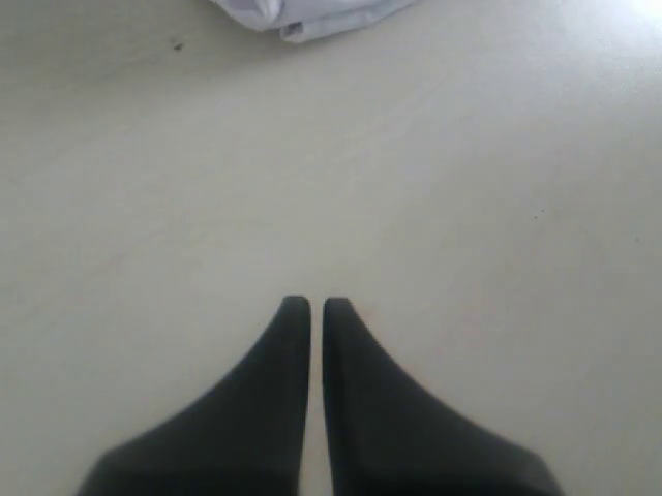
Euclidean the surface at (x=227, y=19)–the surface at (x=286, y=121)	45 millimeters
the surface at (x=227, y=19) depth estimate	200 millimeters
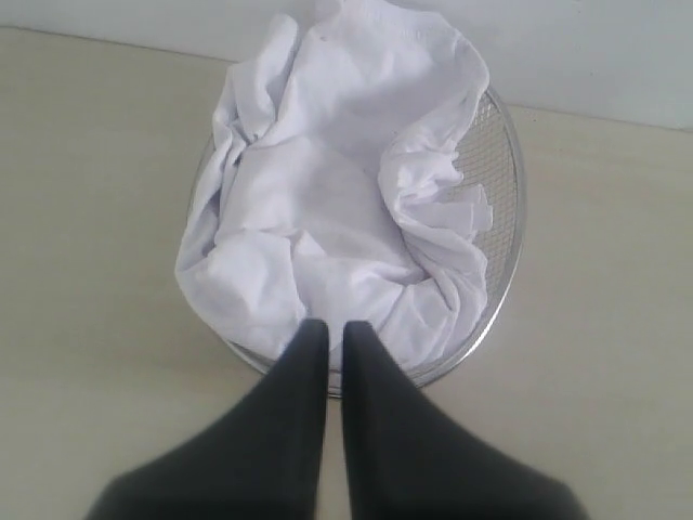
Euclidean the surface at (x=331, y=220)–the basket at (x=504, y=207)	134 millimeters
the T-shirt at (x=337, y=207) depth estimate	350 millimeters
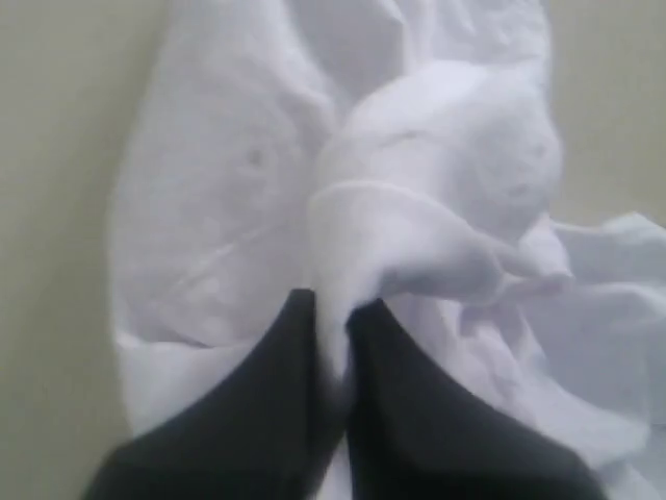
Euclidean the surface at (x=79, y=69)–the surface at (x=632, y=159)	307 millimeters
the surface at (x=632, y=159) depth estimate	305 millimeters
